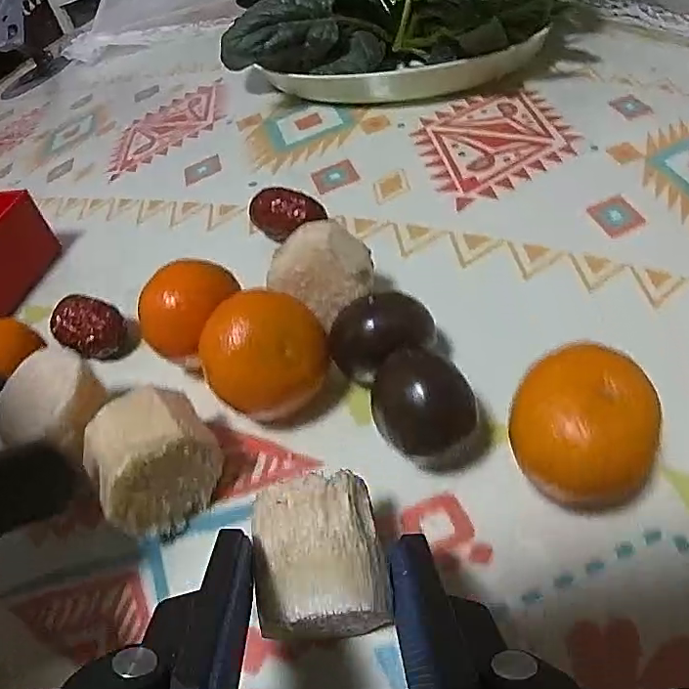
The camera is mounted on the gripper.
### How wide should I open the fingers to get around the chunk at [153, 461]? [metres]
0.031 metres

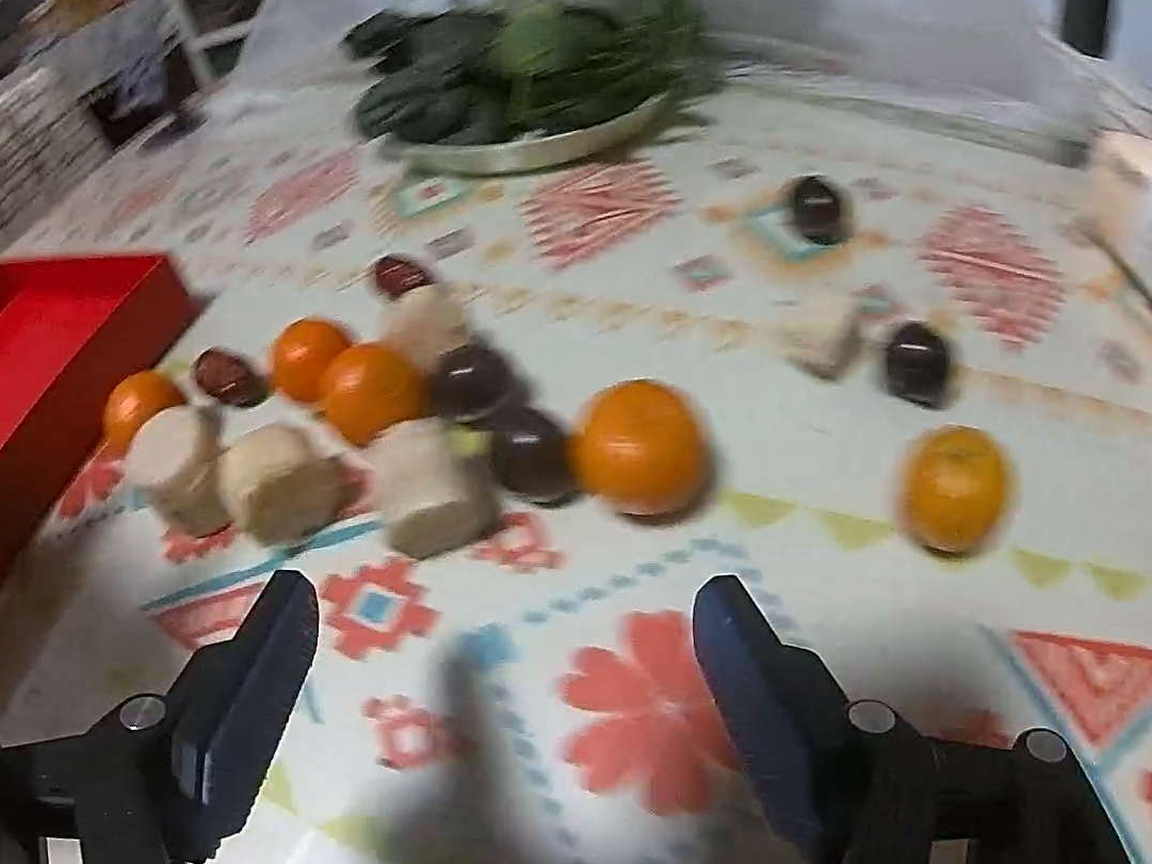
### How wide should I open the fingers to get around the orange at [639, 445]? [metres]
0.037 metres

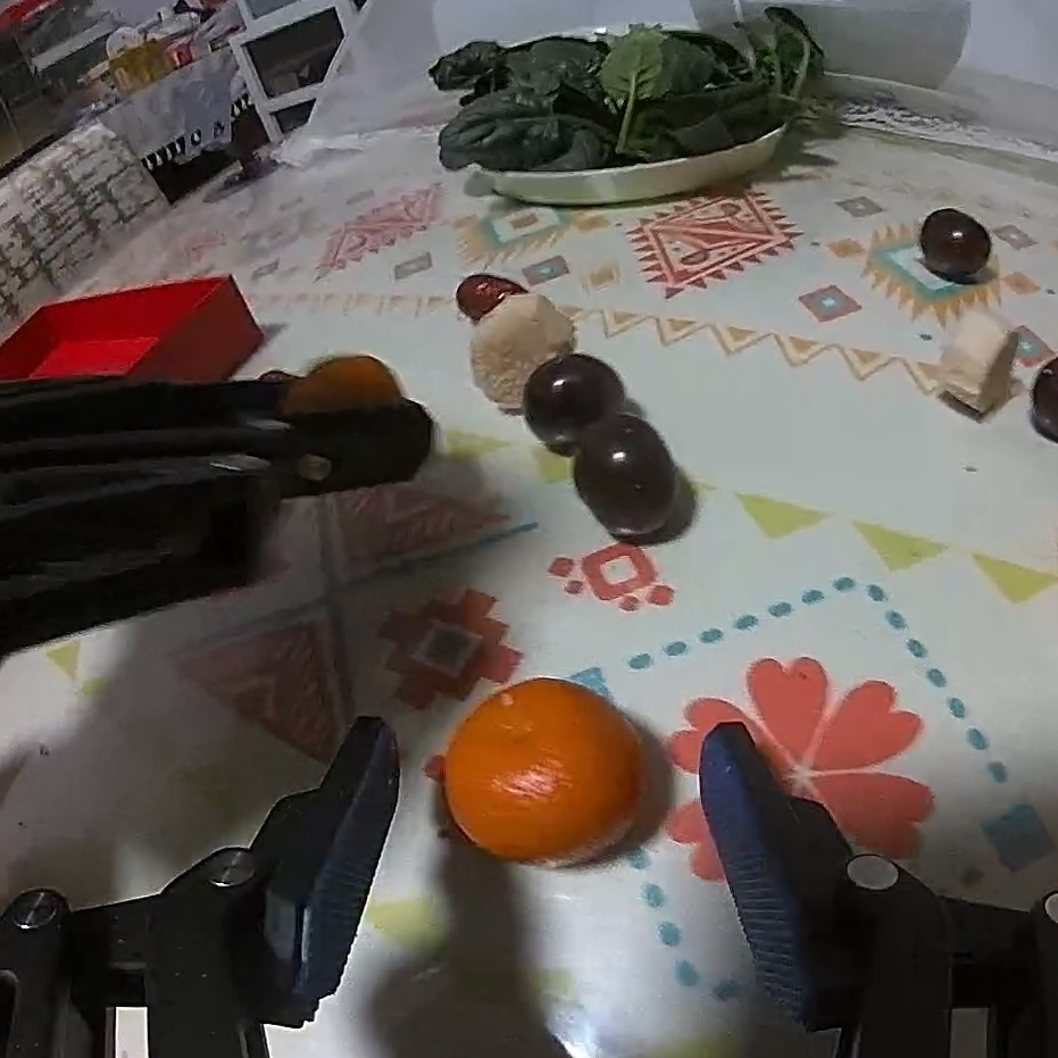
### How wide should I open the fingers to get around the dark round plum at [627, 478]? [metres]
0.023 metres

